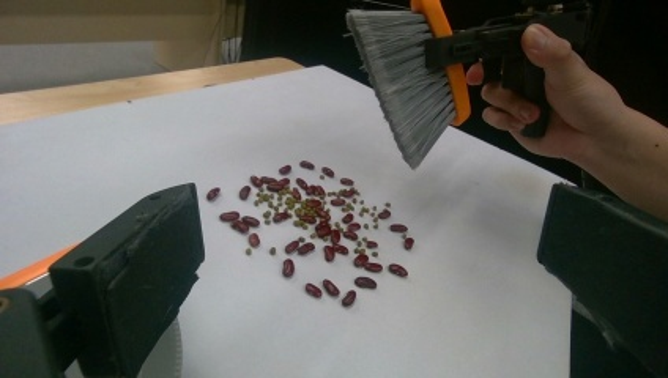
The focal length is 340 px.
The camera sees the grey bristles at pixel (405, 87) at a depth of 28.0cm.
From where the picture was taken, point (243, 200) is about 31.1cm away.
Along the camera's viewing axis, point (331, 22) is 109.7cm out.
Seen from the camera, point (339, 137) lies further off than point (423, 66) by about 17.3cm.
